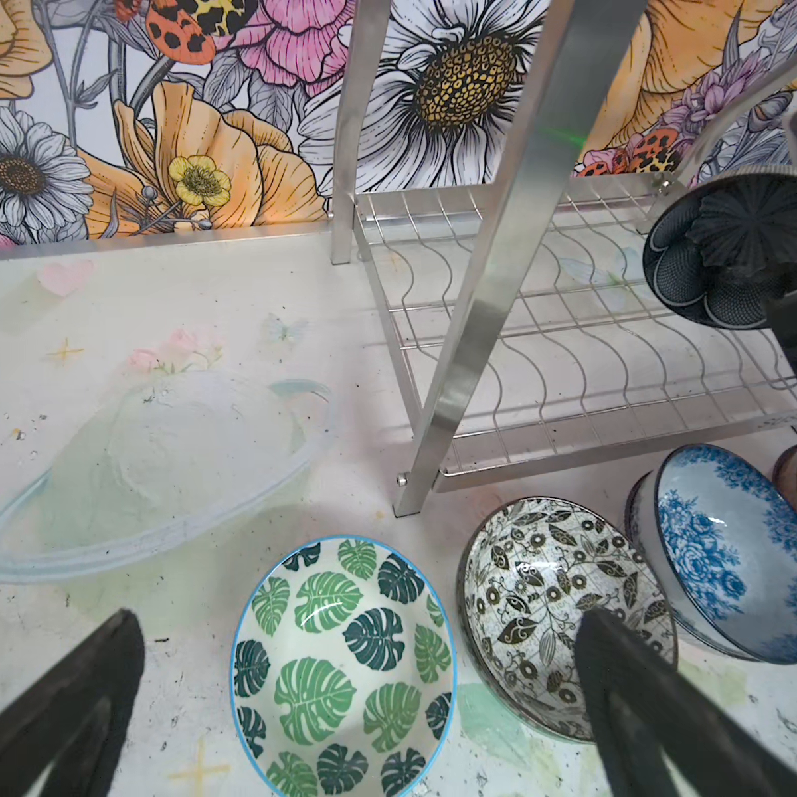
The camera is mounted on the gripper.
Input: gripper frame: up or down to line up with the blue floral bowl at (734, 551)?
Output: Shift down.
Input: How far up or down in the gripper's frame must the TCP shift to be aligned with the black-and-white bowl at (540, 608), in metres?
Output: Shift 0.168 m down.
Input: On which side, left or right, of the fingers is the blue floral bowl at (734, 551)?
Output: It's right for the blue floral bowl at (734, 551).
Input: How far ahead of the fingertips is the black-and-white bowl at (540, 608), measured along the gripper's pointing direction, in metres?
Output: That'd be 0.139 m.
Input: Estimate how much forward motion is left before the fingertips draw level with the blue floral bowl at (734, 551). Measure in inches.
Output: 6.4 in more.
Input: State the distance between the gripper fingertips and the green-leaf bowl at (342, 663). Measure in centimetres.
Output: It measures 22.0 cm.
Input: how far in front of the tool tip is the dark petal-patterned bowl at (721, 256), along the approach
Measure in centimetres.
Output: It's 27.4 cm.
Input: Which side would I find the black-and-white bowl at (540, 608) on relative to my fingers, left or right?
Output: Right.
